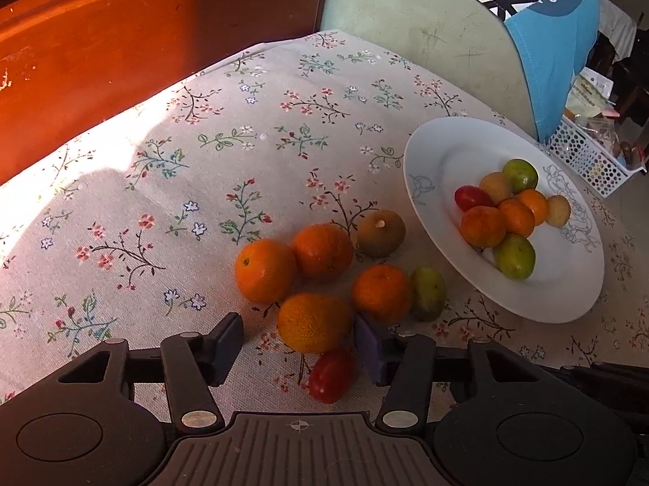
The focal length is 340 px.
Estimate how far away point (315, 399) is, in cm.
14.4
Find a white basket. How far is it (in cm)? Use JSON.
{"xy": [569, 142], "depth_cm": 89.3}
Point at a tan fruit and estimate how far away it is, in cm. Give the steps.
Location: (380, 235)
Endpoints: (381, 209), (381, 257)
Size in pixels = 257 - 209 = 48 px
Actual size ≈ 2.7 cm
Distance from the camera = focal length × actual size / size in pixels = 340 × 2.7 / 48 = 19.1 cm
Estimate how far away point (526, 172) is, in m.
0.230
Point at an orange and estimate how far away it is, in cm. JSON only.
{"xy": [383, 293], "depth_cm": 16.3}
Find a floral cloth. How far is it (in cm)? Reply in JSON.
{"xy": [122, 233], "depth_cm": 18.9}
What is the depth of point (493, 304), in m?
0.193
